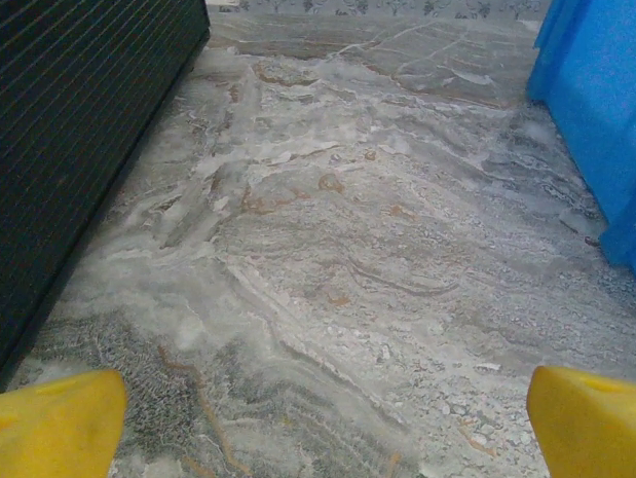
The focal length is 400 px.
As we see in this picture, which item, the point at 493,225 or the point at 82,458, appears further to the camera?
the point at 493,225

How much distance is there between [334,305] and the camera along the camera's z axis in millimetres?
179

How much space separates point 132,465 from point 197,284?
0.248 feet

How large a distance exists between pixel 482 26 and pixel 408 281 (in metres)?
0.285

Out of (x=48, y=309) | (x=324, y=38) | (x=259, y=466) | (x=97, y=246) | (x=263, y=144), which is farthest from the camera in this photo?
(x=324, y=38)

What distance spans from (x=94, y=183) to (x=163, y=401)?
0.345 feet

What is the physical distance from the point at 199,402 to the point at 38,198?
0.331 feet

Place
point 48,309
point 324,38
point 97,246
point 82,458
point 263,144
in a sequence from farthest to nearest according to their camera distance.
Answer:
point 324,38
point 263,144
point 97,246
point 48,309
point 82,458

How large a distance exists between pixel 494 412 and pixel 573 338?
0.051 m

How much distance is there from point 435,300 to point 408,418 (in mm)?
54

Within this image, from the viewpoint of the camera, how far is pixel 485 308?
17.7 centimetres

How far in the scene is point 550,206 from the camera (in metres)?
0.216

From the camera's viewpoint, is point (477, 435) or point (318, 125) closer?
point (477, 435)

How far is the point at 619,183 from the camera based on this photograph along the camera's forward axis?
0.196 m

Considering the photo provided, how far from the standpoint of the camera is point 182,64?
267 millimetres

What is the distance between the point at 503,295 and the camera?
0.596 feet

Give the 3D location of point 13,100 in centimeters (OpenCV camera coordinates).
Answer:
(-10.7, -4.9, 14.0)

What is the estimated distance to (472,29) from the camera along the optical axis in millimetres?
348

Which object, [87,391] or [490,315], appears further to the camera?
[490,315]

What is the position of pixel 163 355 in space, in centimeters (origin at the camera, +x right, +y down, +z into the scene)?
(-6.4, 4.8, 16.6)

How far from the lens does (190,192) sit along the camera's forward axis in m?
0.225

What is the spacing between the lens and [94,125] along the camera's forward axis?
184 millimetres

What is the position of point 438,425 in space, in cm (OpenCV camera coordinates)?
(4.4, 6.9, 14.8)
